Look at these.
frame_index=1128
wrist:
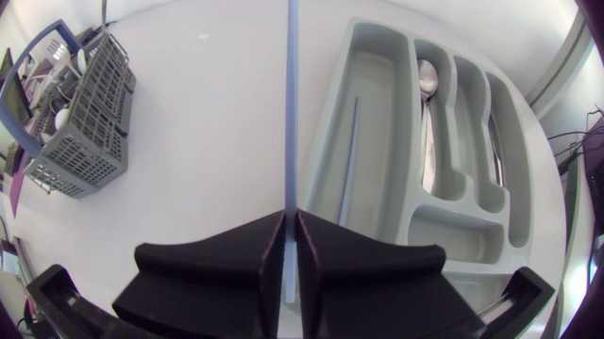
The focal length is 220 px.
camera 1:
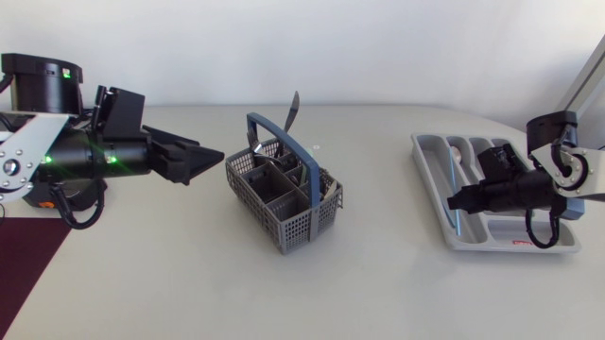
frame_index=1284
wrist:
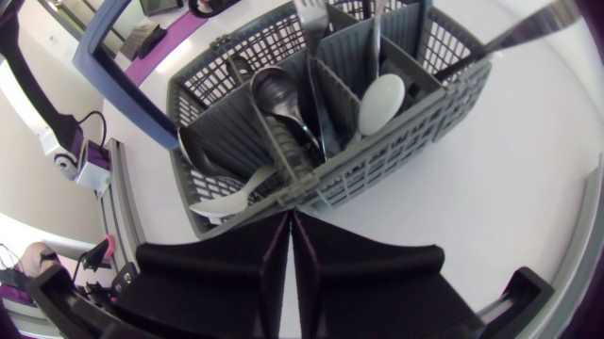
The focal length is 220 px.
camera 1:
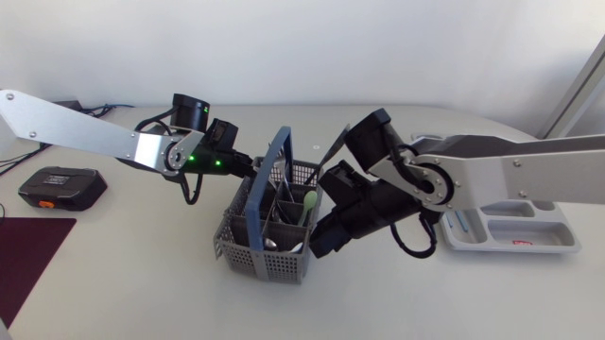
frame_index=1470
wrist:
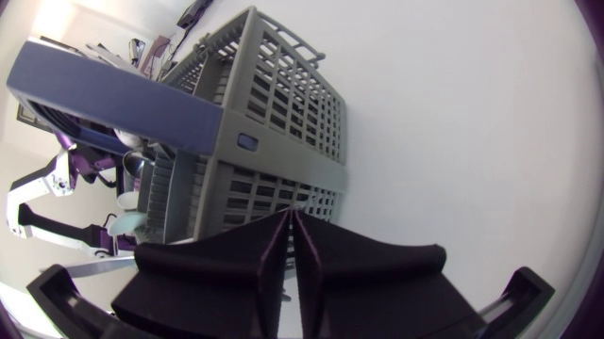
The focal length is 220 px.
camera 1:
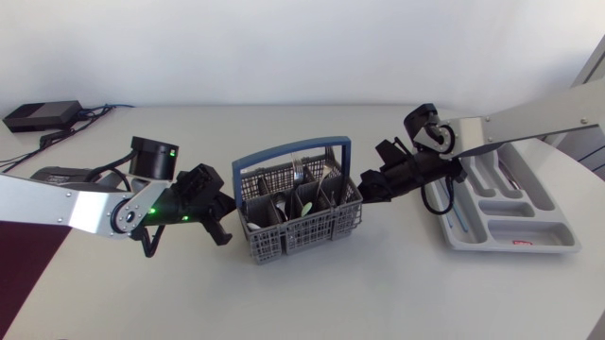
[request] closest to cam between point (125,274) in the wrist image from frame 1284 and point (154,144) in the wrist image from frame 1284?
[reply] point (125,274) in the wrist image from frame 1284
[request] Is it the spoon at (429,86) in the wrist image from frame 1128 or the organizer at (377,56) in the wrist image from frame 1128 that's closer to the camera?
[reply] the spoon
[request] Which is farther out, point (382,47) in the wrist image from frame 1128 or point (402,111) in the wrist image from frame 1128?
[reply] point (382,47) in the wrist image from frame 1128
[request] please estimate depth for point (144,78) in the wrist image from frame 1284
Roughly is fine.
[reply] around 44 cm
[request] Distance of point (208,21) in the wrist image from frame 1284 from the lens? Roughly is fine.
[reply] around 45 cm
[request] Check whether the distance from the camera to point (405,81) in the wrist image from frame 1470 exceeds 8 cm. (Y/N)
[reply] Y
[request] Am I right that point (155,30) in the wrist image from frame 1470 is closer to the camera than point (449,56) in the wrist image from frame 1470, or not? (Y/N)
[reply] N
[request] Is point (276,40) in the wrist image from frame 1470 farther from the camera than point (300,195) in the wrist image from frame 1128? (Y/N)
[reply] N
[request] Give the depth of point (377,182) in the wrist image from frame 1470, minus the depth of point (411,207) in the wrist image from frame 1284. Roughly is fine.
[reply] -3 cm
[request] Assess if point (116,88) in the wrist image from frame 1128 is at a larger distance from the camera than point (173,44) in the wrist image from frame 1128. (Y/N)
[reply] N
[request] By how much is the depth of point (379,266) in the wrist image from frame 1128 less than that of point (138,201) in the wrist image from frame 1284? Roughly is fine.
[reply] 25 cm
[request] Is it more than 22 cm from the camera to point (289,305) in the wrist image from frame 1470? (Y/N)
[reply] N
